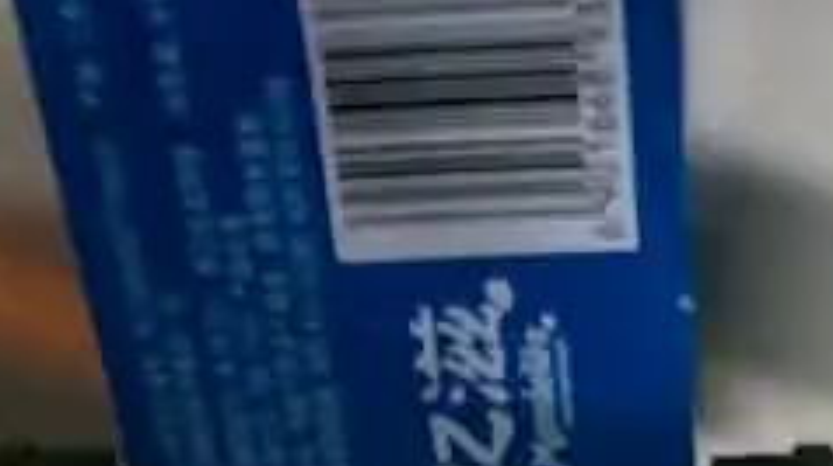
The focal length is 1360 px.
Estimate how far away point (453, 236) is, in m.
0.113
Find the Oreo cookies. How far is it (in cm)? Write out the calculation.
Position in the image: (372, 359)
Opposite edges: (87, 295), (689, 272)
Span in the image = sqrt((689 - 87)^2 + (295 - 272)^2) = 602 px
Physical span: about 5.2 cm
Distance from the camera = focal length * physical span / span in the image = 1360 * 5.2 / 602 = 11.7 cm
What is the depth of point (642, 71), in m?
0.106
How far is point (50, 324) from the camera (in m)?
0.196
